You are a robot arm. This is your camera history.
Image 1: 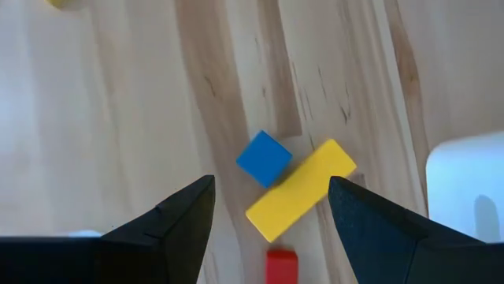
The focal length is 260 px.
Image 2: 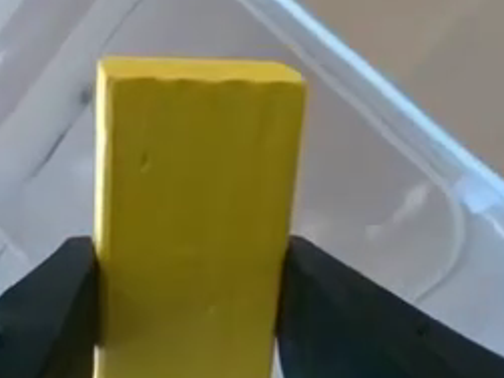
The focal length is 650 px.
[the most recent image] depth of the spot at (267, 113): 9 cm
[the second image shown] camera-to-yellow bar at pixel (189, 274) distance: 10 cm
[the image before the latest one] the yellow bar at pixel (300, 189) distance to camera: 20 cm
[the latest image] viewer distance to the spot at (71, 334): 8 cm
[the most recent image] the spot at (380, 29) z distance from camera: 20 cm
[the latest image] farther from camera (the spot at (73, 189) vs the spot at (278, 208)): the spot at (73, 189)
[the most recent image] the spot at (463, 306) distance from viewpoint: 21 cm
